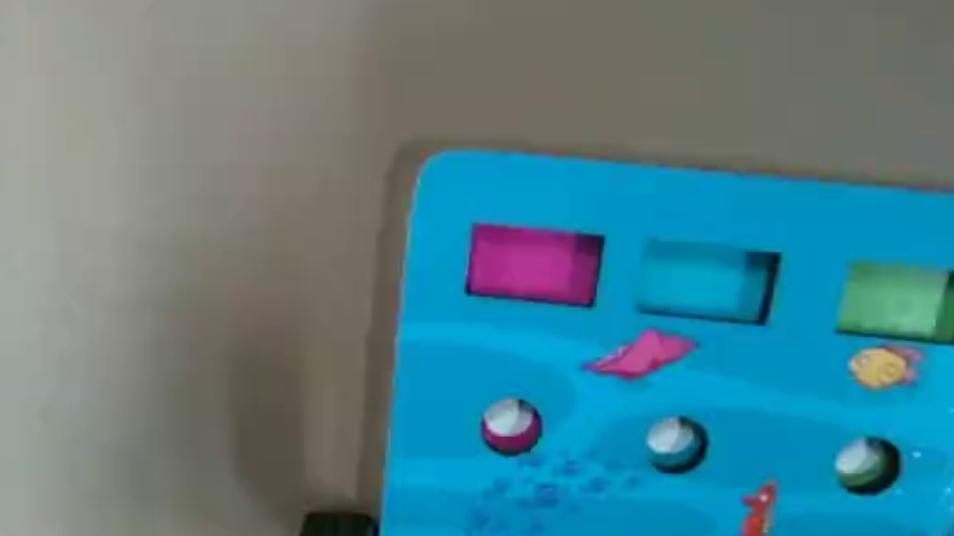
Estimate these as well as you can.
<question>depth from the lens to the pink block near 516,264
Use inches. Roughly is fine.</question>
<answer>The camera is 5 inches from the pink block near 516,264.</answer>
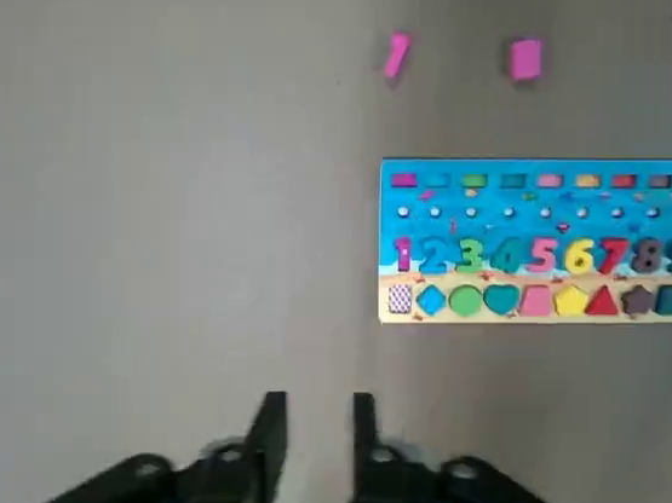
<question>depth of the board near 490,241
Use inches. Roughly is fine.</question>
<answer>The camera is 19 inches from the board near 490,241.</answer>
